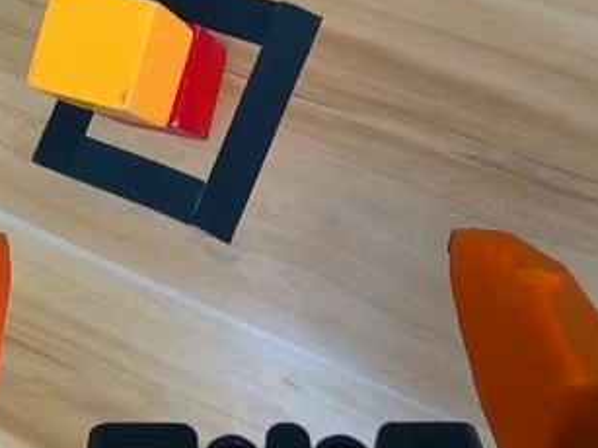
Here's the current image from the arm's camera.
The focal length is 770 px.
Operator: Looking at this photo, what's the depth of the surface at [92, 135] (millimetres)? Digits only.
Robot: 335
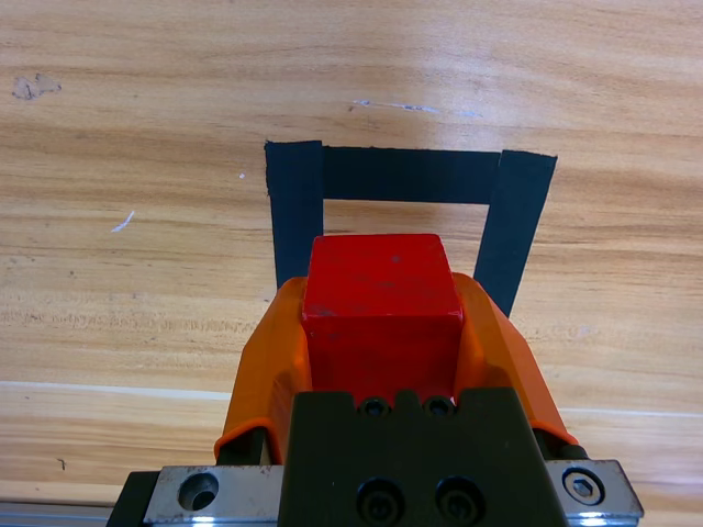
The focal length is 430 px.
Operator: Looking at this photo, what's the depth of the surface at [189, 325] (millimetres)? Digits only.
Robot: 197
